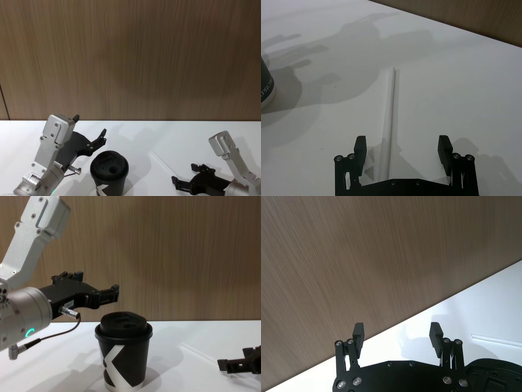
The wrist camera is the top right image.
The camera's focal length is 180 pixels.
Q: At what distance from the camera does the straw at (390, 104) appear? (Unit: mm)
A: About 222 mm from the camera.
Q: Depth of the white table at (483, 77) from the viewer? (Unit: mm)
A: It's about 252 mm away.
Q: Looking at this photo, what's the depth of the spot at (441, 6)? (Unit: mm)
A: 327 mm from the camera.
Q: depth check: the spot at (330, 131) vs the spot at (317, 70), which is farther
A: I think the spot at (317, 70).
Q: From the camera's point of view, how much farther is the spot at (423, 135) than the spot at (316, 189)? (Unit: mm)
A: 36 mm.
